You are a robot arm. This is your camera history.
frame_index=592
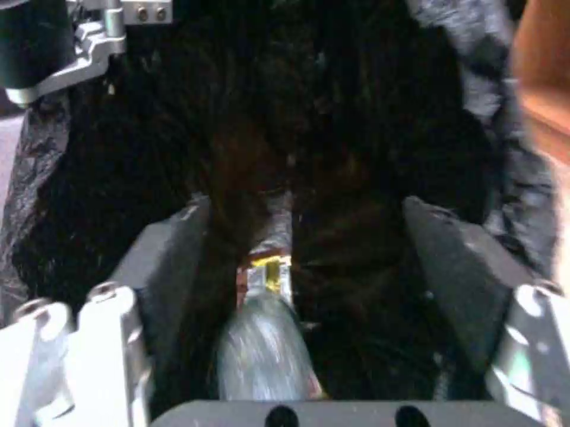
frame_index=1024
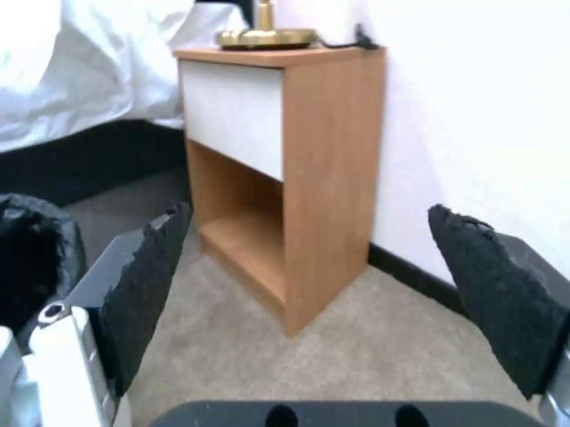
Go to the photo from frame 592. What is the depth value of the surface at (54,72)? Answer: 13.2 cm
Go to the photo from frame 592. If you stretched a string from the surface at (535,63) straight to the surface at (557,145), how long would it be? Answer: 21.3 cm
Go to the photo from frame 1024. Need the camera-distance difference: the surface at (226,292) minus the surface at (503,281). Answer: 67.1 cm
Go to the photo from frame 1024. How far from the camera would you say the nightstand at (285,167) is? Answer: 52.1 cm
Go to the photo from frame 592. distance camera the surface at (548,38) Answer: 81.3 cm
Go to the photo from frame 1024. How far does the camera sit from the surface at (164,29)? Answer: 75.6 cm
